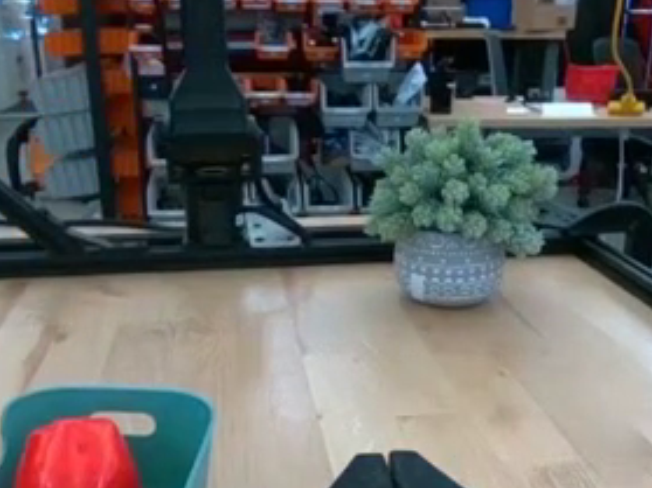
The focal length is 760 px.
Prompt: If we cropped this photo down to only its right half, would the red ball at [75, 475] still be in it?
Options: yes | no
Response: no

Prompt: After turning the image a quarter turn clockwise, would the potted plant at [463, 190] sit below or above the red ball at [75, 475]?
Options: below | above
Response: below

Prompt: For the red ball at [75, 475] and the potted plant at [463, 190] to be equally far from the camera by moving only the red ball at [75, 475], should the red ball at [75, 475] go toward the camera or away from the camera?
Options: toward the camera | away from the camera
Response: away from the camera

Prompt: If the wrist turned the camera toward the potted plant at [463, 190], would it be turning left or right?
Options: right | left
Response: right

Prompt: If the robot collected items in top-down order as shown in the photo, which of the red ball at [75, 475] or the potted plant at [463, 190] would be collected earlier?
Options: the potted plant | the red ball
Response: the potted plant

